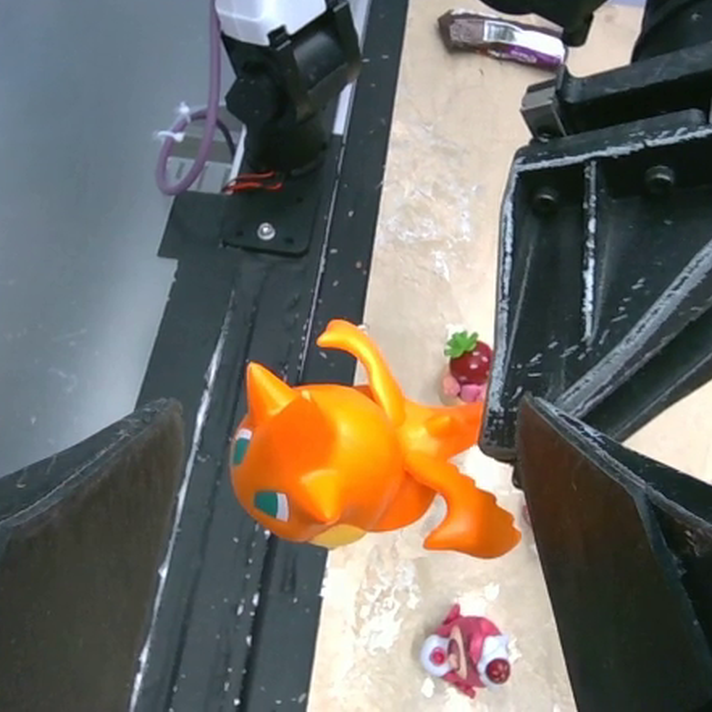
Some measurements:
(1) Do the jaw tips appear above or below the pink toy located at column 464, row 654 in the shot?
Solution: Above.
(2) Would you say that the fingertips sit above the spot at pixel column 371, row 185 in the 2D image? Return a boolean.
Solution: False.
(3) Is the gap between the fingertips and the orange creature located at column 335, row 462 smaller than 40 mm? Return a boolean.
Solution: True
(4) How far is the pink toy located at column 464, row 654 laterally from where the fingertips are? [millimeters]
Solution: Right 63 mm.
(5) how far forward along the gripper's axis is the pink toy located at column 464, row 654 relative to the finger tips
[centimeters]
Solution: 0.6 cm.
